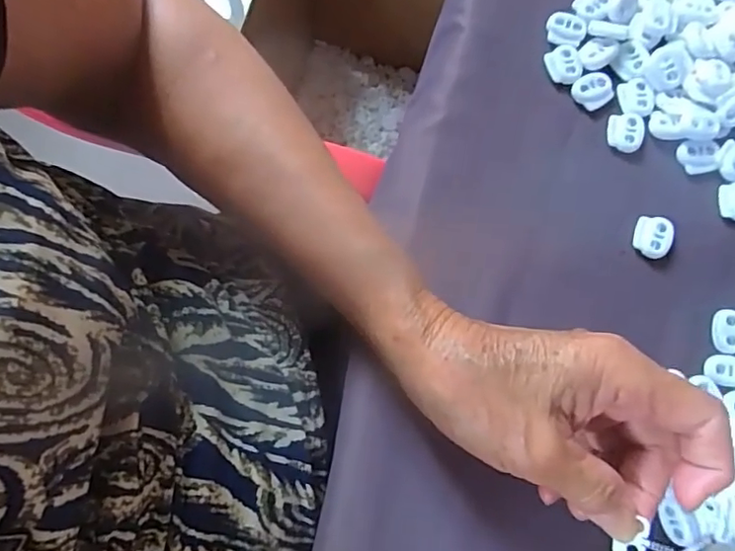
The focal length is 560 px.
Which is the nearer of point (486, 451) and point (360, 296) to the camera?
point (486, 451)

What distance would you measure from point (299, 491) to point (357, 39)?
735 millimetres

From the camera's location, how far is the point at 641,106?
1.048 ft

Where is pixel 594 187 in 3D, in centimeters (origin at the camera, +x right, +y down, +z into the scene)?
(12.2, -4.7, 31.0)

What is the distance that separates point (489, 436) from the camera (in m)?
0.216

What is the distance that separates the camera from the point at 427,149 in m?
0.321

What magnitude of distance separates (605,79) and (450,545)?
0.857ft

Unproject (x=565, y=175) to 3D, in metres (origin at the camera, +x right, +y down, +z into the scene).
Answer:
(0.108, -0.054, 0.312)

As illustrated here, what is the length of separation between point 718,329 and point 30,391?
0.308m

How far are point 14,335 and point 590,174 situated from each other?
279 millimetres

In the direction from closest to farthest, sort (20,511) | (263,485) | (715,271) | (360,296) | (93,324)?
1. (20,511)
2. (93,324)
3. (360,296)
4. (263,485)
5. (715,271)

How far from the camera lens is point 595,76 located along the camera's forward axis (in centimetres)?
32.3

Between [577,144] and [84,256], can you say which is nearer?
[84,256]

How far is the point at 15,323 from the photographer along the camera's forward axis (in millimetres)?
172

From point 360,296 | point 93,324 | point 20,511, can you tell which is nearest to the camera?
point 20,511

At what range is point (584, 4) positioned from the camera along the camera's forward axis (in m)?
0.333

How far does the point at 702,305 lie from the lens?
0.965 feet

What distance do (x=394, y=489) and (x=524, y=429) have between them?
0.296 ft

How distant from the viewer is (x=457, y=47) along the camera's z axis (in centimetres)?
33.2

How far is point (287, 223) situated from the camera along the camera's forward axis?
25.7 centimetres

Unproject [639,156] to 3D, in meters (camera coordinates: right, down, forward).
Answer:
(0.149, -0.065, 0.316)

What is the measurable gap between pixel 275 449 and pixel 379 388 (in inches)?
2.39

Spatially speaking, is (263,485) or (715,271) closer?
(263,485)
